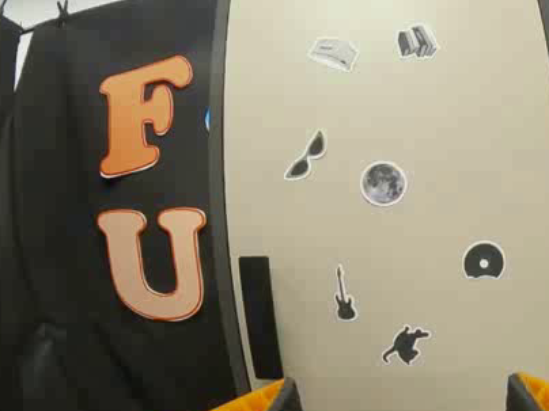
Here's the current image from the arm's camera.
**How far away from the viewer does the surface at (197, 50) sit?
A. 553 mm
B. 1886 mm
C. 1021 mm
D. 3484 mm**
C

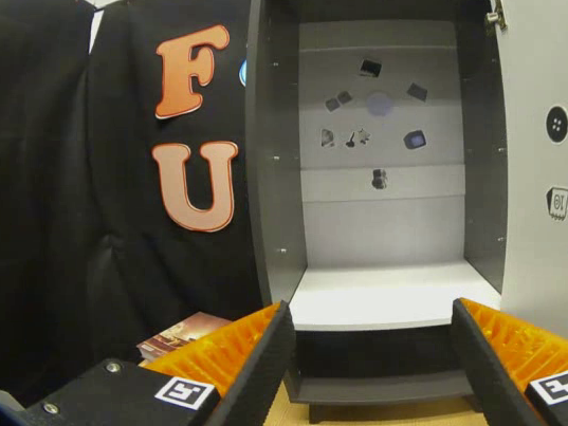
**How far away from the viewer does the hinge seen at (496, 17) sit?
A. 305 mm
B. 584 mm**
A

